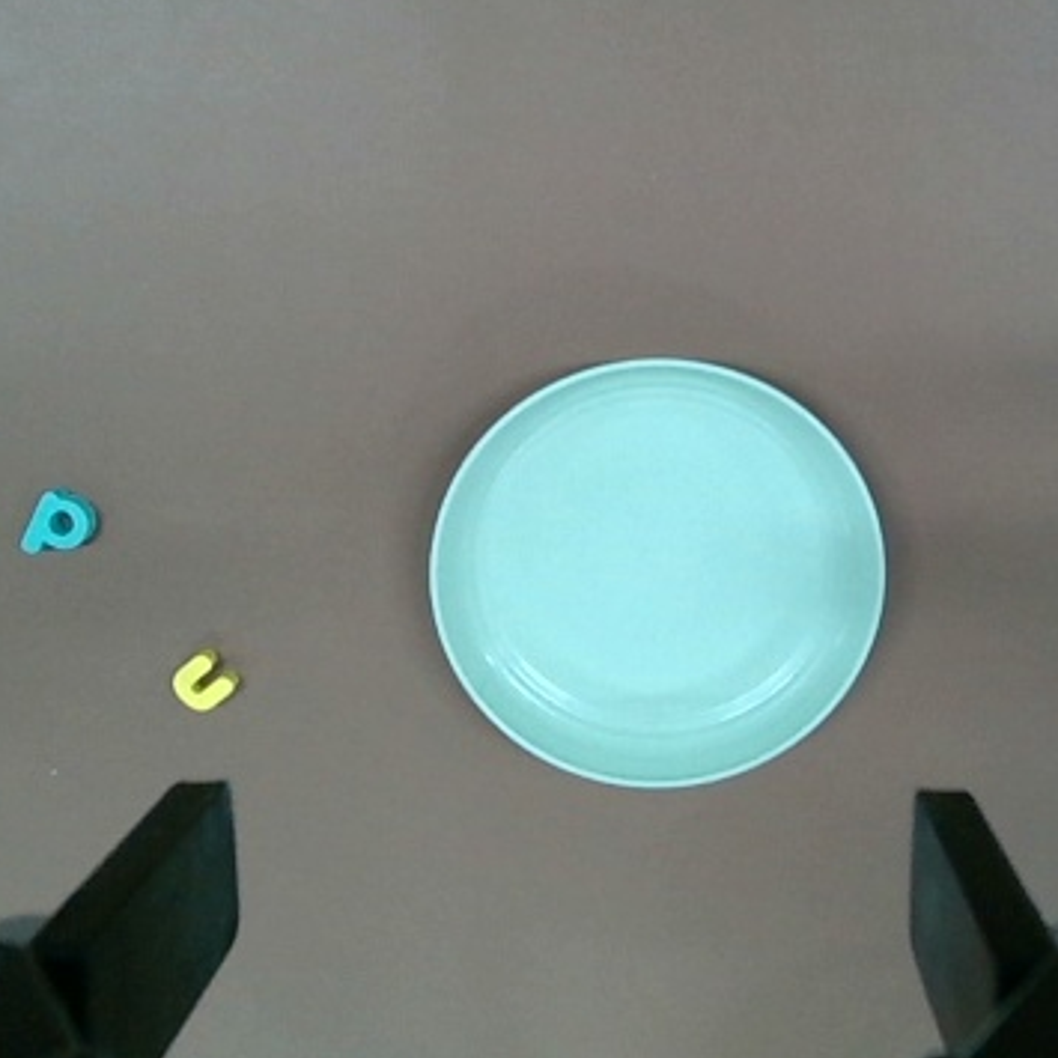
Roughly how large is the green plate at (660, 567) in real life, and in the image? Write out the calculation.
Actual span ~ 20.0 cm
Opposite edges: (430, 573), (886, 573)
Span in the image = 886 - 430 = 456 px
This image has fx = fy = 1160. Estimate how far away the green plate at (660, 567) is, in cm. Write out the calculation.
Depth = focal length * actual span / span in the image = 1160 * 20.0 / 456 = 50.9 cm
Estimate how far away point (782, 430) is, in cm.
50.3
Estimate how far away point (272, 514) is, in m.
0.521
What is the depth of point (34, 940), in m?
0.114
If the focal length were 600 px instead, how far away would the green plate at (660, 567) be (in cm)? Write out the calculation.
Depth = focal length * actual span / span in the image = 600 * 20.0 / 456 = 26.3 cm
